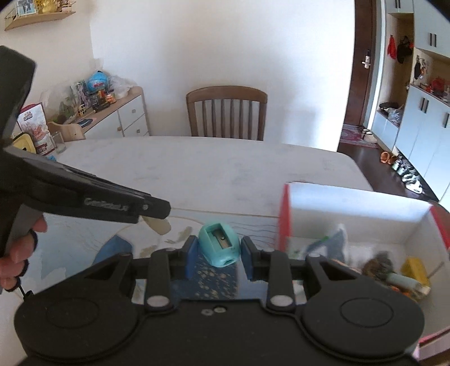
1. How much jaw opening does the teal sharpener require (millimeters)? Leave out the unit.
26
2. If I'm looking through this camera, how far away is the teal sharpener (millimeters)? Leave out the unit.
141
